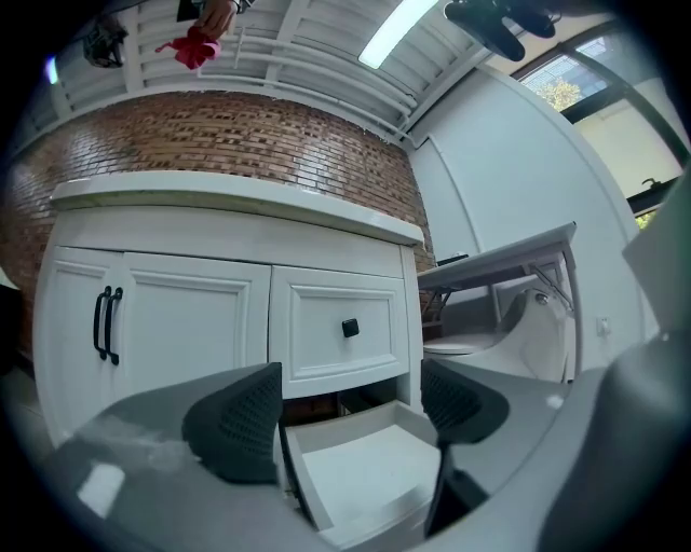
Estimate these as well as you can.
<question>how about pixel <471, 187>, is it farther than 580 mm from the camera</question>
<answer>Yes.</answer>
<question>I want the depth gap: how far behind pixel <354, 228> is pixel <355, 154>? Tell me briefly.</question>
<answer>773 mm, approximately.</answer>
<question>What is the distance between pixel <388, 136> and pixel <300, 251>, measured point to point? Answer in a sentence.</question>
<answer>They're about 1942 mm apart.</answer>
<question>What's the range from the camera to pixel <300, 251>? Tell me briefly.</question>
<answer>About 290 mm.</answer>
<question>Pixel <434, 416> or pixel <319, 233>: which one is farther away from the camera? Answer in a sentence.</question>
<answer>Pixel <319, 233> is further.</answer>
